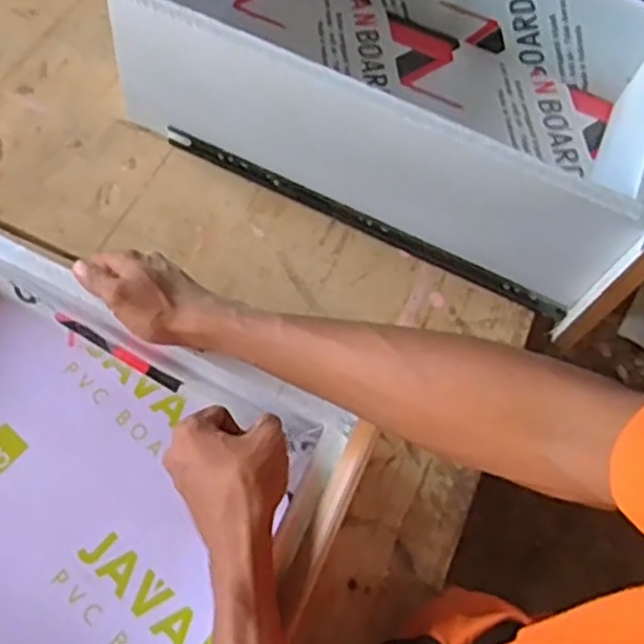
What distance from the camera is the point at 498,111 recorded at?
86.4cm

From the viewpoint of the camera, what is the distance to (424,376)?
0.417m

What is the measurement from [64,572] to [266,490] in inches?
7.76

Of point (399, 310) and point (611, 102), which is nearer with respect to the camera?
point (399, 310)

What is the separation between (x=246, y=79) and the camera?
0.659 m

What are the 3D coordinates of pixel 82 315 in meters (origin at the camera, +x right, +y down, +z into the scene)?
(-0.197, -0.006, 0.599)

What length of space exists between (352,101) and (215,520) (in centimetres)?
36.2

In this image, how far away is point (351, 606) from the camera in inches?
24.16

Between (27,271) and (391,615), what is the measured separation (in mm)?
403

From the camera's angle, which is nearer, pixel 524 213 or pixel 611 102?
pixel 524 213

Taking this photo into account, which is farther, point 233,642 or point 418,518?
point 418,518

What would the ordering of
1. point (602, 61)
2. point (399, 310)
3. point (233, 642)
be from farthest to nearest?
point (602, 61), point (399, 310), point (233, 642)

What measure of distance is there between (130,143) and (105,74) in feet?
0.352

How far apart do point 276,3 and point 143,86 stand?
27.2cm

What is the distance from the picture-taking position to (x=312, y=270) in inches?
29.05

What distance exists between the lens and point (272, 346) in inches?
19.58

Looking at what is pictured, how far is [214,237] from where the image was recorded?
2.431 feet

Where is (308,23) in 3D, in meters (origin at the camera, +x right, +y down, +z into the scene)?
(-0.017, -0.371, 0.890)

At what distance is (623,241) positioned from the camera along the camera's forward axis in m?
0.622

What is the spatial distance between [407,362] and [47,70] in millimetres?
608

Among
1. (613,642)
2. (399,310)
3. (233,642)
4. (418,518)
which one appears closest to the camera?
(613,642)

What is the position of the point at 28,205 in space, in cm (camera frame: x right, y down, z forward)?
(-29.7, -11.8, 72.7)

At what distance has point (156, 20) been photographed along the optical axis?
0.639 metres
